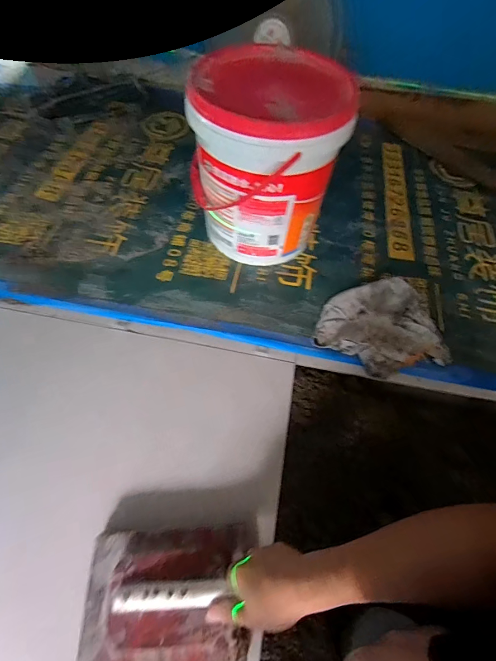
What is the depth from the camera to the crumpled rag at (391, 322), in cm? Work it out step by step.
Edges: (313, 336), (443, 336)
Actual size across the line of sight ≈ 28.8 cm
Apparent size = 443 - 313 = 130 px
Focal length ≈ 320 px
Depth = focal length * actual size / apparent size = 320 * 28.8 / 130 = 70.9 cm
